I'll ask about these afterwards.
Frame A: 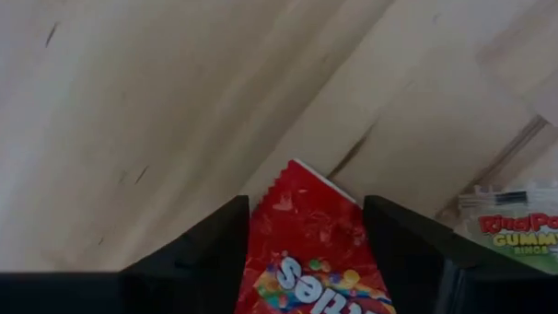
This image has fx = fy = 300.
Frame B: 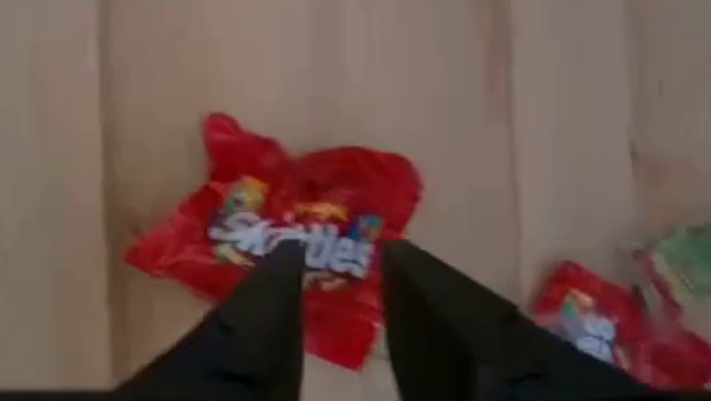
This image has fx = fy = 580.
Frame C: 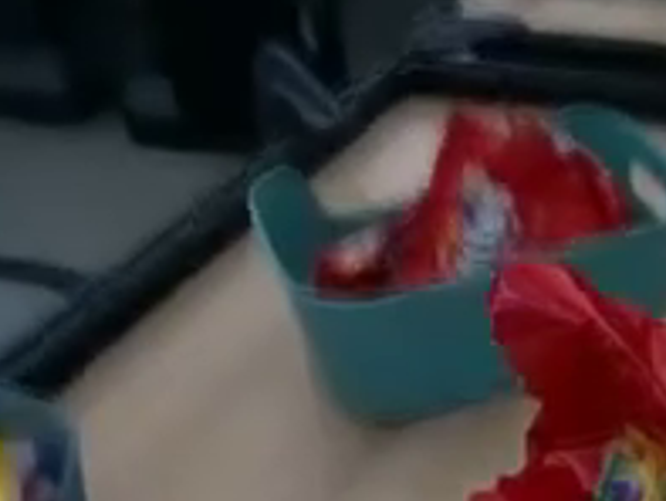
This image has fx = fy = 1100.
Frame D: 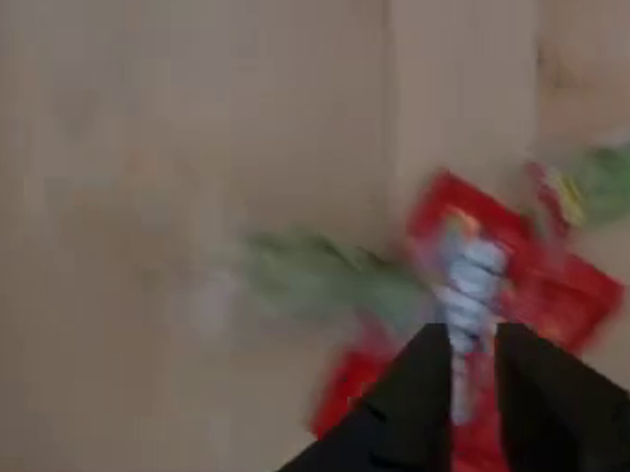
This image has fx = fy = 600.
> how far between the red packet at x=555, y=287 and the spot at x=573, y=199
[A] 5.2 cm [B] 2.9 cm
B
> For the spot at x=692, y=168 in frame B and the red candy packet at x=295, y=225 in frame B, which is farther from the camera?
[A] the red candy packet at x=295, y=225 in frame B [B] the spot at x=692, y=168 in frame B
B
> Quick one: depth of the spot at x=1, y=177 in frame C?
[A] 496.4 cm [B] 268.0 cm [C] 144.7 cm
B
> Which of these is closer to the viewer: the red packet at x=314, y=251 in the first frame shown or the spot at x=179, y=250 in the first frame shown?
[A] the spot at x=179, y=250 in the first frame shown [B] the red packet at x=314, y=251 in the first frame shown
A
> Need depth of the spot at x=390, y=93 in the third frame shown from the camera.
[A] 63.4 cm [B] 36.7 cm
A
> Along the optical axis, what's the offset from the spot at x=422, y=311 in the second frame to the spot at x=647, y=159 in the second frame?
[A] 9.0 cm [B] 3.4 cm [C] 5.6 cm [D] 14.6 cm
D
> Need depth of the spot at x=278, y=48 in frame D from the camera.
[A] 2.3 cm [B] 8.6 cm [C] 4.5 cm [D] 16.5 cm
D
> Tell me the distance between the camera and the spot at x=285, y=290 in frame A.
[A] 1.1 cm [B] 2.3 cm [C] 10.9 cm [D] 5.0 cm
C
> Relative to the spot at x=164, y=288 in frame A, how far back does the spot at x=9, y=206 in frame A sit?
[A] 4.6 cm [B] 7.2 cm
B
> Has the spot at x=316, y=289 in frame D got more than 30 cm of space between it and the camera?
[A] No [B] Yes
A
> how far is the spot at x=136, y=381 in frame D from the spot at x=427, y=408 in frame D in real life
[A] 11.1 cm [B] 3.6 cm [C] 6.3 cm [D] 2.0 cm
A
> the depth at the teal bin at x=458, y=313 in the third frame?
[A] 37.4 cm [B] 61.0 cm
A
